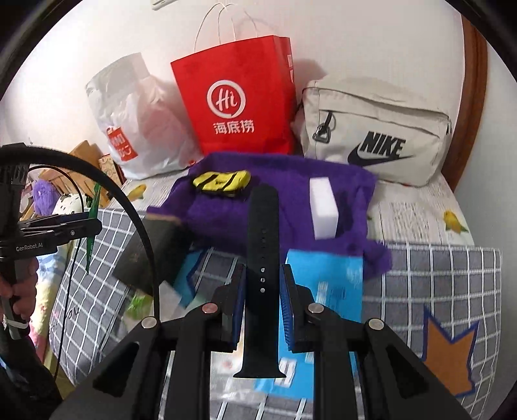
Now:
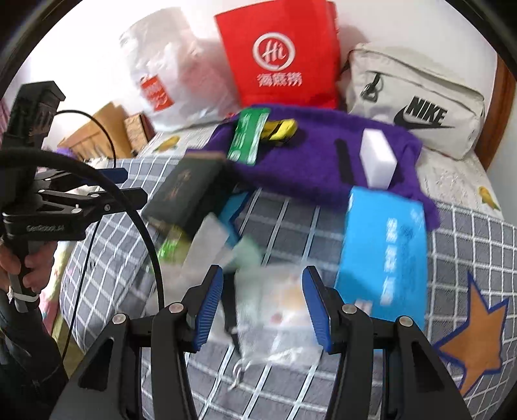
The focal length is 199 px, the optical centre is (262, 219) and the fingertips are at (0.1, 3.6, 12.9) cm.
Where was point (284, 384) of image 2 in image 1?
[240, 418]
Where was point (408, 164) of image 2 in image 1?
[358, 208]
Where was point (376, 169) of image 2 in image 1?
[319, 222]
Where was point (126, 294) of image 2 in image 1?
[107, 340]
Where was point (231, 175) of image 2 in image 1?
[187, 235]
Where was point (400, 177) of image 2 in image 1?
[350, 221]
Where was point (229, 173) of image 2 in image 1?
[185, 232]
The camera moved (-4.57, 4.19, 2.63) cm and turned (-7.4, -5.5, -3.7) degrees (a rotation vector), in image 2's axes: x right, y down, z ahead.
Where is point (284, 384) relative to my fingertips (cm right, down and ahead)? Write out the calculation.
Match in image 1: (240, 418)
Lens distortion: too large to triangulate
Depth ≈ 14.4 cm
Right of the camera ≈ 2.1 cm
Down from the camera ≈ 16.1 cm
Offset = (right, down, depth) − fingertips = (2.1, 16.1, 14.4) − (0.1, 3.6, 12.9) = (2.0, 12.5, 1.5) cm
Between the fingers? no
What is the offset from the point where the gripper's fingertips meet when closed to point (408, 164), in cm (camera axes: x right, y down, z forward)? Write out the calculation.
Match in image 1: (358, 208)
Lens distortion: too large to triangulate
Depth ≈ 23.0 cm
Right of the camera ≈ 21.7 cm
Down from the camera ≈ -8.2 cm
Offset = (right, down, depth) − fingertips = (21.7, -8.2, 23.0) − (0.1, 3.6, 12.9) = (21.6, -11.8, 10.1) cm
Between the fingers? no
